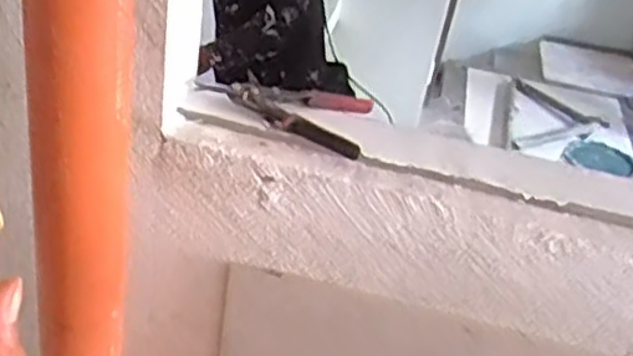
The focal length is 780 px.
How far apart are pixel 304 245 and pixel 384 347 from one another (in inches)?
7.42

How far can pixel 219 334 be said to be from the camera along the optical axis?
1114 mm

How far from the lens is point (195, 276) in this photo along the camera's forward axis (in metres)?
1.070

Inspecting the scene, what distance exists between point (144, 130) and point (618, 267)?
23.14 inches

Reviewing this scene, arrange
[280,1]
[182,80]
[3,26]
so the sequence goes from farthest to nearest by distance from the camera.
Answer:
[280,1] > [182,80] > [3,26]

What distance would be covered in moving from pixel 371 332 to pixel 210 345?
24.2 cm

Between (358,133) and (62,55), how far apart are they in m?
0.431

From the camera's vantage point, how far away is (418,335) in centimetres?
104.2

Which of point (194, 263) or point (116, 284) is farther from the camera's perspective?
point (194, 263)

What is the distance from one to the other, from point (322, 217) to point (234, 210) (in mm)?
115

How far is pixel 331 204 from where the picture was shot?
96.6 centimetres

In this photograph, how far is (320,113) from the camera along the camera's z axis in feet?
3.440

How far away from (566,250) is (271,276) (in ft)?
1.214

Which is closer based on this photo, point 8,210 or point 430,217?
point 430,217

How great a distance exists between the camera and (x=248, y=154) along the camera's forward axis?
0.959m

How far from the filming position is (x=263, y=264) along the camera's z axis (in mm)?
1035

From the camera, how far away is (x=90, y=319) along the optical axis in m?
0.961

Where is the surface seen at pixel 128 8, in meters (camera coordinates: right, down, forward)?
(-0.183, -0.166, 0.751)

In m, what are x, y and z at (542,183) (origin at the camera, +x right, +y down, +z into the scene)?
(0.290, 0.008, 1.029)

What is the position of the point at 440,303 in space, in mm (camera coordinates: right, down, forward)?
(157, 159, 1002)

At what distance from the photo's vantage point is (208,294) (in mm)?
1083

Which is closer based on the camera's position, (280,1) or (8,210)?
(8,210)

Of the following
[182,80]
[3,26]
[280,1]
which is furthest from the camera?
[280,1]
